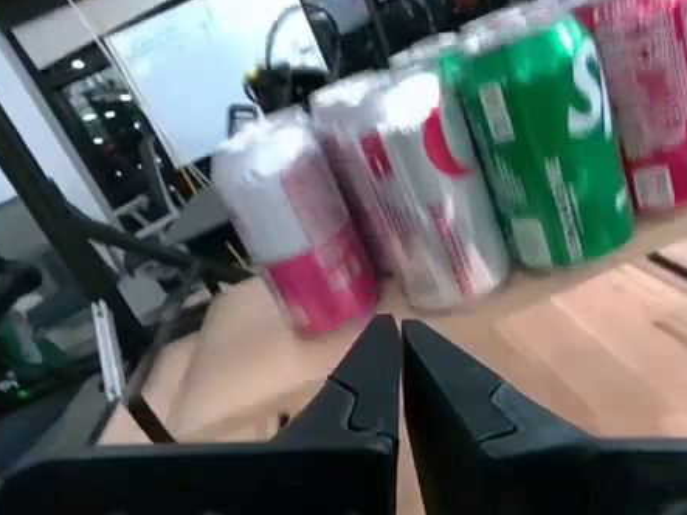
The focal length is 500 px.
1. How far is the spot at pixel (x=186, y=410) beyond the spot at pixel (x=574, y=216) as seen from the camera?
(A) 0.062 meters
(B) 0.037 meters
A
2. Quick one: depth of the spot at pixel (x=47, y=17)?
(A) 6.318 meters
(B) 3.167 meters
B
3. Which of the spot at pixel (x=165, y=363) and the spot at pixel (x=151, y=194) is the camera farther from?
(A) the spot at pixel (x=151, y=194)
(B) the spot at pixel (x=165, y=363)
A
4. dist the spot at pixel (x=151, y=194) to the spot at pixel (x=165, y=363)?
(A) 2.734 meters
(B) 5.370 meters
A
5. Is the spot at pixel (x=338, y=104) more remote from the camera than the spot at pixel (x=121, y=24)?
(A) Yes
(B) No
B
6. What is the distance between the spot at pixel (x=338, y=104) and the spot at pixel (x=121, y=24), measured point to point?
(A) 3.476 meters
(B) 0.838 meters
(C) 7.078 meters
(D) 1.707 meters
A
